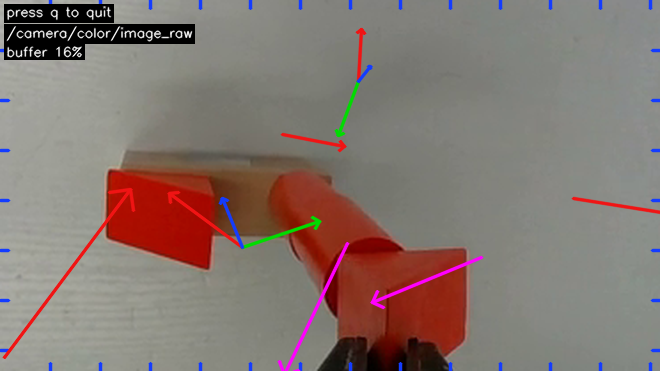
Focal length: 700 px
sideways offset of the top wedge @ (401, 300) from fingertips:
right by 3mm
